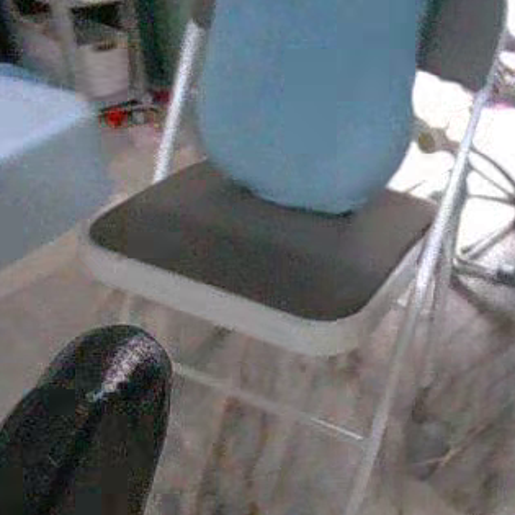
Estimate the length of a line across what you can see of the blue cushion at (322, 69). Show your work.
Actual span ≈ 24.4 cm
Edge pixels: (207, 54), (412, 82)
Span in the image = √((412 - 207)² + (82 - 54)²) = 207 px
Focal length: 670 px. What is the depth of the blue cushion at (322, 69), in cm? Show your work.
Distance from the camera = focal length · actual span / span in the image = 670 · 24.4 / 207 = 79.0 cm
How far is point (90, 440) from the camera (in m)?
0.07
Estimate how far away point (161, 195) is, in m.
0.80
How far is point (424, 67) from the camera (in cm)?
76.0
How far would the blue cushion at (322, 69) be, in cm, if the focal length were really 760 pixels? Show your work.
Distance from the camera = focal length · actual span / span in the image = 760 · 24.4 / 207 = 89.6 cm
